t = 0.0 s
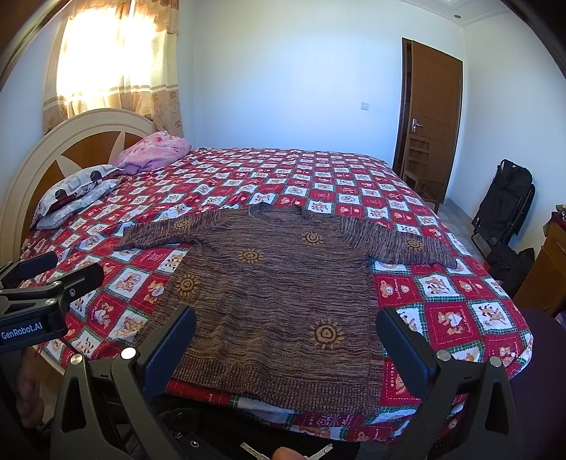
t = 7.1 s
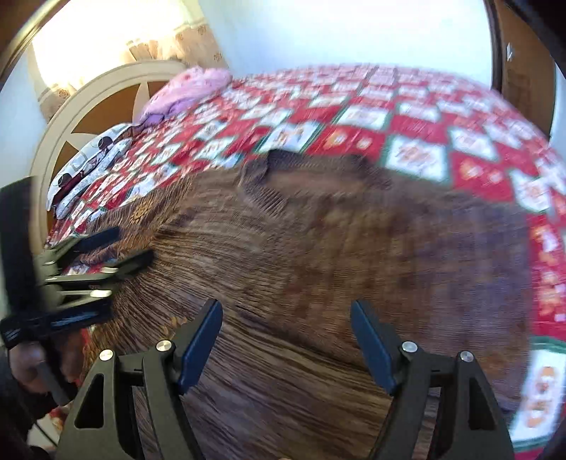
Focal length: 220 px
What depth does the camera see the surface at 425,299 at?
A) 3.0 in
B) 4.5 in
B)
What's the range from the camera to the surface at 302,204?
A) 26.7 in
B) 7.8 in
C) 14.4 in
B)
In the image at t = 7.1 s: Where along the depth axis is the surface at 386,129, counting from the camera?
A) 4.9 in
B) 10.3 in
B)
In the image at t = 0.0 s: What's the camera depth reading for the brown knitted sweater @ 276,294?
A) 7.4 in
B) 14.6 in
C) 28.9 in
B)
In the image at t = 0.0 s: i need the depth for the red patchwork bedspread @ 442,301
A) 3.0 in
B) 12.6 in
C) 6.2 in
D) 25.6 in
B)
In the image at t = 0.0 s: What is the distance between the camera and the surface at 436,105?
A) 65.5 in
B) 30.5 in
A)
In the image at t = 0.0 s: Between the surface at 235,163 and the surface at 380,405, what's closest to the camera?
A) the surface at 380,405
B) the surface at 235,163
A)
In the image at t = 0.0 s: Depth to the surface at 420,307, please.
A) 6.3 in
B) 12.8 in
B)
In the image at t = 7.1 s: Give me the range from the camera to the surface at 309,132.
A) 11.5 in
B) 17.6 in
A)
